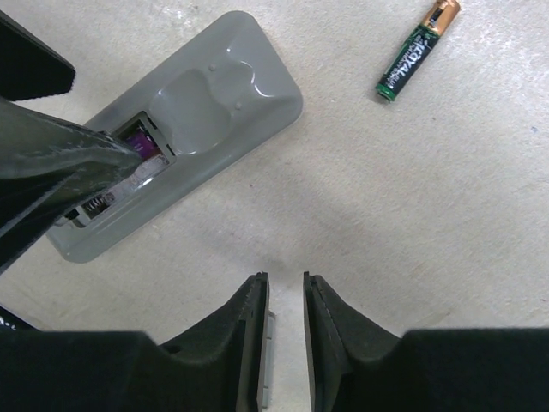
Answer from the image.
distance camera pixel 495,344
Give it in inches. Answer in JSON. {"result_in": 1.3}
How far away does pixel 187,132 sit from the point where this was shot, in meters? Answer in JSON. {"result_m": 0.150}
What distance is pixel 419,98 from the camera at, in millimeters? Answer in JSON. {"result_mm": 156}
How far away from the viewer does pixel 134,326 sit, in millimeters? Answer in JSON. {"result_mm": 198}
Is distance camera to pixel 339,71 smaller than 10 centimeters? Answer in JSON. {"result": false}
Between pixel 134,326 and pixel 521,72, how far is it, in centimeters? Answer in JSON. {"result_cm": 21.7}
